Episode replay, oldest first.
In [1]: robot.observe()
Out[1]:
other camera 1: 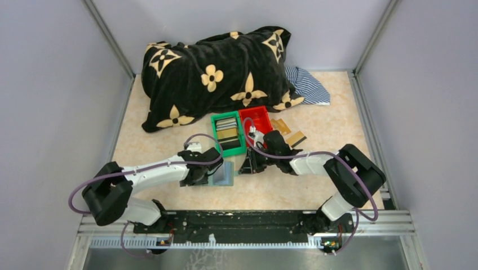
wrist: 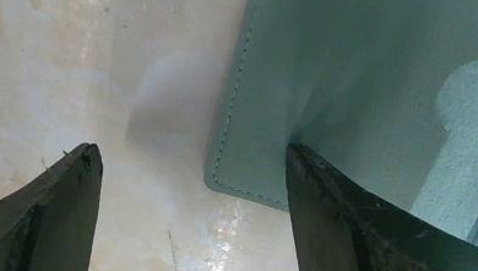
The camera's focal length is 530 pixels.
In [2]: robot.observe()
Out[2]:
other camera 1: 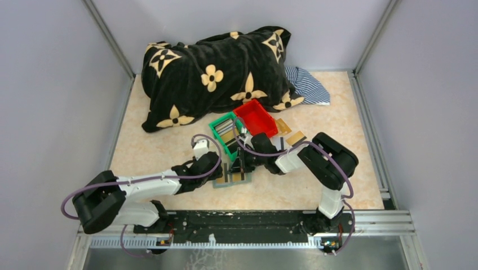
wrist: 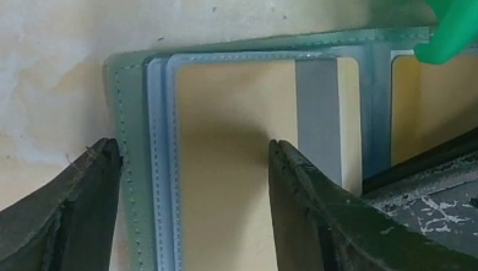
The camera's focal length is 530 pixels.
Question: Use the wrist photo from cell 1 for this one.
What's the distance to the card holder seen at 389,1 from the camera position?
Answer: 130 millimetres

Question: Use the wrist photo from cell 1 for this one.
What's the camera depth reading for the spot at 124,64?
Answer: 150 millimetres

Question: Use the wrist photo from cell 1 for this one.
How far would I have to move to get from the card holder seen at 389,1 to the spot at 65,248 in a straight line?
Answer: 93 millimetres

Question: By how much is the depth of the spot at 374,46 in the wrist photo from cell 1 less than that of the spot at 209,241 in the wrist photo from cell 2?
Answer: 26 millimetres

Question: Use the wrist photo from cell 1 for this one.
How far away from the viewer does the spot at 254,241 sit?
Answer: 175 millimetres

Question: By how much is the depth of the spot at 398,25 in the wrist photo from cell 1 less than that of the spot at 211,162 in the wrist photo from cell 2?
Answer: 24 millimetres

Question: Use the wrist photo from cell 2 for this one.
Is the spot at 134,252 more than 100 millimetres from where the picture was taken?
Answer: yep

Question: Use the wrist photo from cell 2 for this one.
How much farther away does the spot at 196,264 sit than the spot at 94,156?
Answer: 36 millimetres

